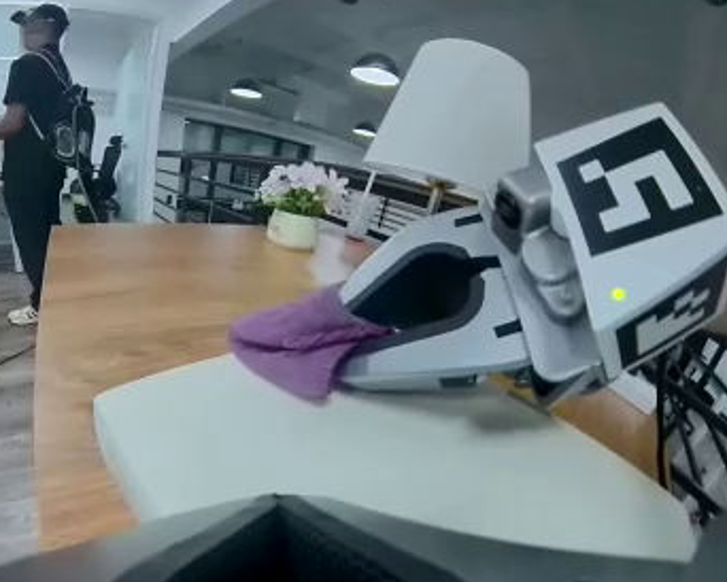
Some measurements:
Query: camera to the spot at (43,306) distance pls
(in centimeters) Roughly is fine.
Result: 23 cm
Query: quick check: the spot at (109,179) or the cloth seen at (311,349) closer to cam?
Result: The cloth seen at (311,349)
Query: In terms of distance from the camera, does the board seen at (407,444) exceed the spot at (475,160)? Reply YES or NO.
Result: NO
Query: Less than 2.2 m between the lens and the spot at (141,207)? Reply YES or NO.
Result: NO
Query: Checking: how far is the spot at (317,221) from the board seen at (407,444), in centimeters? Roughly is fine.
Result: 62 cm
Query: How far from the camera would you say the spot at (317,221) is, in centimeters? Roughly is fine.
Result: 71 cm
